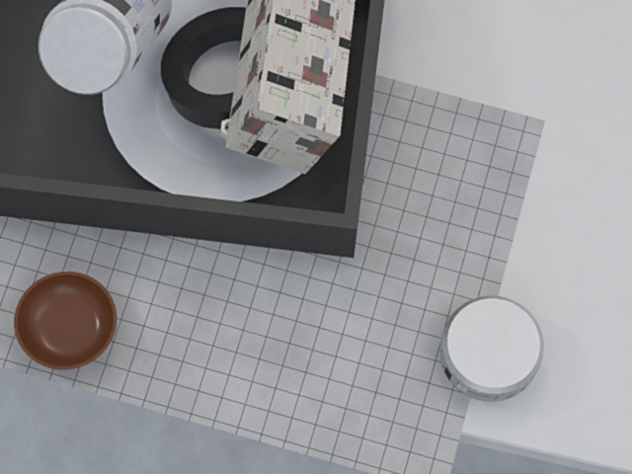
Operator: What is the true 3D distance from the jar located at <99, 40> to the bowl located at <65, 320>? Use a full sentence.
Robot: The 3D distance between the jar located at <99, 40> and the bowl located at <65, 320> comes to 0.8 feet.
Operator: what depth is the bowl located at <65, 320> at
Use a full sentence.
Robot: The camera's distance to the bowl located at <65, 320> comes out to 5.0 feet.
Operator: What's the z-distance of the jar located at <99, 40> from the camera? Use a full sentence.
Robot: Relative to the camera, the jar located at <99, 40> sits at a depth of 4.7 feet.
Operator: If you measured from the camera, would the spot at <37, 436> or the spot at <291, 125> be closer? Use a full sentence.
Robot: When the spot at <37, 436> and the spot at <291, 125> are compared by distance to the camera, the closer is the spot at <291, 125>.
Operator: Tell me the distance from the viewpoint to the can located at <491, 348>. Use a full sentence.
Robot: The can located at <491, 348> lies at roughly 4.9 feet from the camera.
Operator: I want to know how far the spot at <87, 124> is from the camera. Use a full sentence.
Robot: From where the picture was taken, the spot at <87, 124> is about 5.2 feet away.
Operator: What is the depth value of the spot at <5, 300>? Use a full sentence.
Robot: From the viewpoint of this photo, the spot at <5, 300> is 5.0 feet away.
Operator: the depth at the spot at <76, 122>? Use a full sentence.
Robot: Relative to the camera, the spot at <76, 122> sits at a depth of 5.2 feet.
